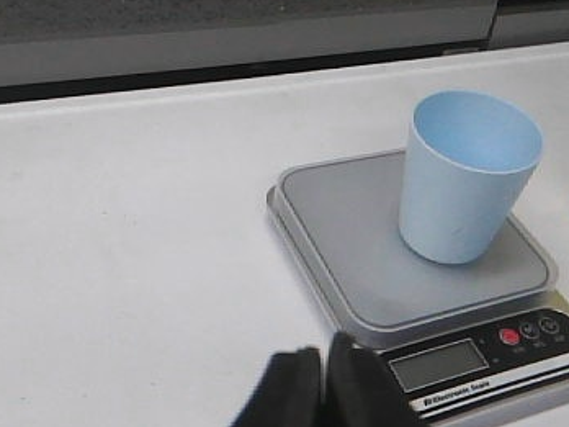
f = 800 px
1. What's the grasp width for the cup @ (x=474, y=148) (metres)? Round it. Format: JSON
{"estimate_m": 0.06}
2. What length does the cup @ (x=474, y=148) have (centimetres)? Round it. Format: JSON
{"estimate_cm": 10}
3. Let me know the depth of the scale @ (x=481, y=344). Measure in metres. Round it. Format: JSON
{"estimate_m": 0.46}
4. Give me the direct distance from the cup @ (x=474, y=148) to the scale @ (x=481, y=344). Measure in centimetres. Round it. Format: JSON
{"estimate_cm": 12}
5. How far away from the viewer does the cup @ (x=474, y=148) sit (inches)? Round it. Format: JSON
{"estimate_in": 19}
